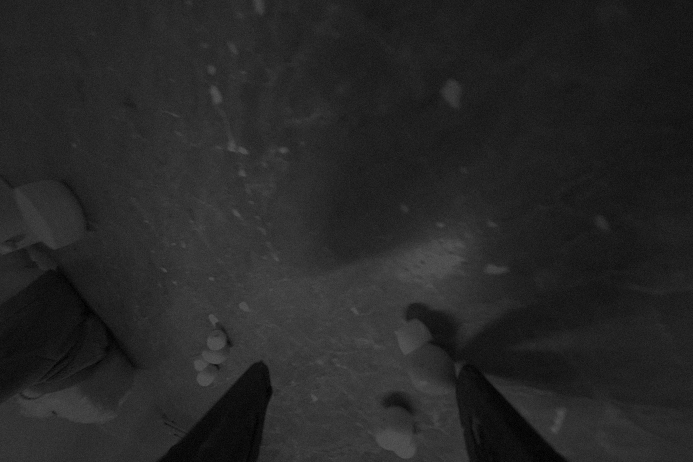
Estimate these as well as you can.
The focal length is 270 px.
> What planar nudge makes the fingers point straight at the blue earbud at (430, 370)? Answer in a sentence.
The planar move that aligns the end effector with the blue earbud at (430, 370) is 2.5cm to the right and 0.0cm up.
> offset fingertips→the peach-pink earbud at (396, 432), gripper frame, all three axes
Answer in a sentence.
Reaching the peach-pink earbud at (396, 432) means the fingers travel 1.6cm to the right, 4.7cm down and 0.8cm forward.
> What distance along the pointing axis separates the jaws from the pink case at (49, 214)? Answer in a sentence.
The forward distance from the fingertips along the approach axis to the pink case at (49, 214) is 12.5cm.
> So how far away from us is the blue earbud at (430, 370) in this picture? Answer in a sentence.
The camera sees the blue earbud at (430, 370) at a depth of 9.6cm.
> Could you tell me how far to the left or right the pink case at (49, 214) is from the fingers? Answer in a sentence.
For the fingers to line up with the pink case at (49, 214), the hand should shift 23.7cm to the left.
